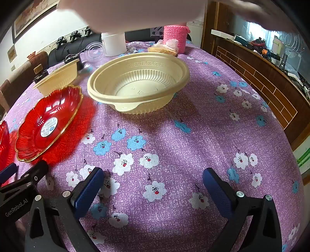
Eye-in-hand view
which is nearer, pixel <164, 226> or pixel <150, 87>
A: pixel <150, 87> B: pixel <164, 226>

B

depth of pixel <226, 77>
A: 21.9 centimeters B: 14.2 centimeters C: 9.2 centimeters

A

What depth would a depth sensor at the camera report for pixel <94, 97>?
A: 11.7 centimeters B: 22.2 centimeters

A

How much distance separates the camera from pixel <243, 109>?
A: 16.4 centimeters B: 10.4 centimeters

A

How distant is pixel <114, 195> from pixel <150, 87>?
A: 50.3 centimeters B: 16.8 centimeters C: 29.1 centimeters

B

